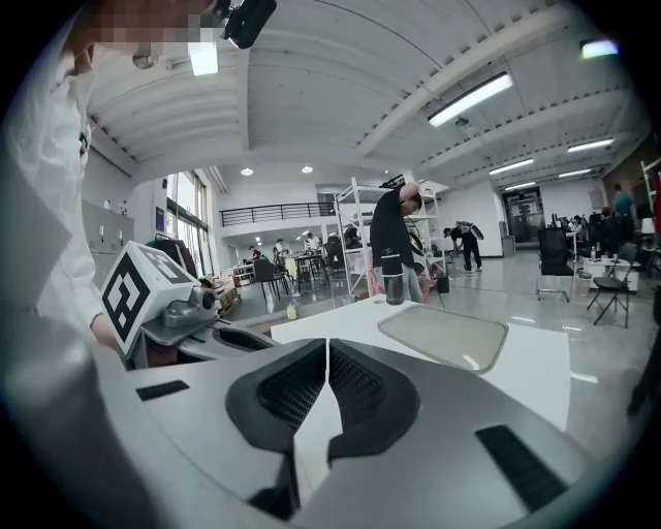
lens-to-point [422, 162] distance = 328 cm
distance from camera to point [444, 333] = 38 cm
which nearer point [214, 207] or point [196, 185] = Point [196, 185]
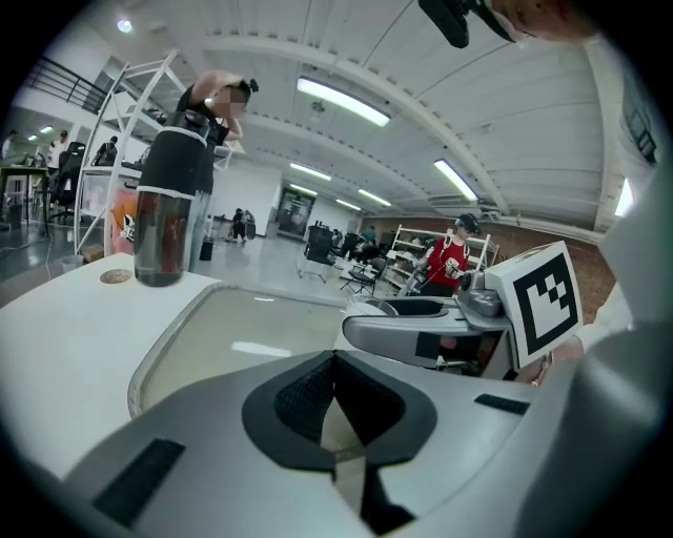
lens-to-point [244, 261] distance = 275 cm
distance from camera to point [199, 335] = 13 cm
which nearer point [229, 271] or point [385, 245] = Point [229, 271]
